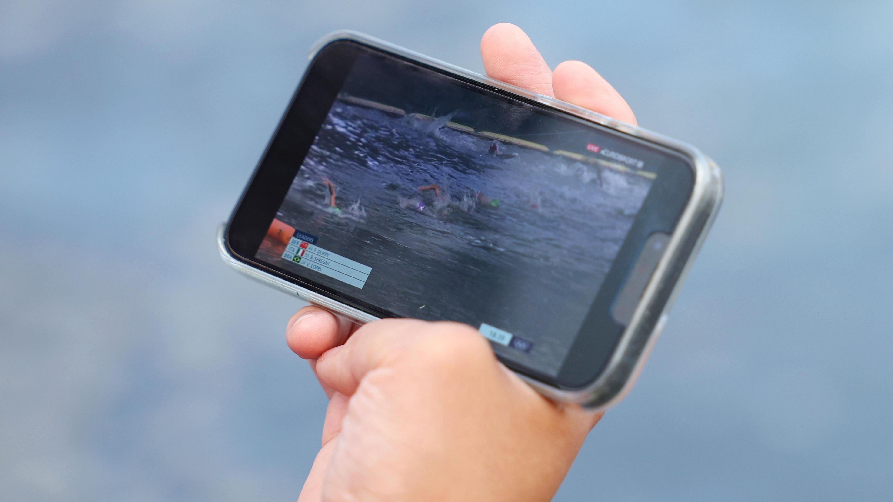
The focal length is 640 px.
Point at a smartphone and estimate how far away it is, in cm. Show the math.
Location: (475, 213)
Edge pixels: (264, 153), (686, 271)
Size in pixels = √((686 - 264)² + (271 - 153)²) = 438 px
Physical size ≈ 14.1 cm
Distance from the camera = focal length · physical size / size in pixels = 640 · 14.1 / 438 = 20.6 cm
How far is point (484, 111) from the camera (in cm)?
21.5
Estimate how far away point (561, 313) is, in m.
0.19
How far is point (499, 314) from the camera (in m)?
0.20
